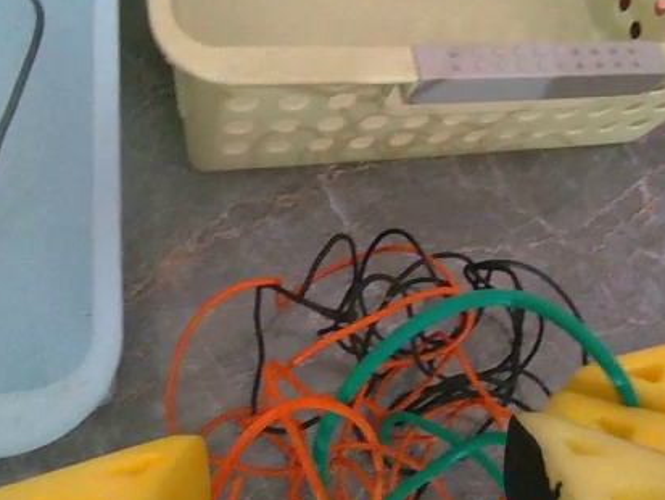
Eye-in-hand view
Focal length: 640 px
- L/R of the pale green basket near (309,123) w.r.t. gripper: left
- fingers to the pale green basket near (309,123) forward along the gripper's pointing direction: 12.2 cm
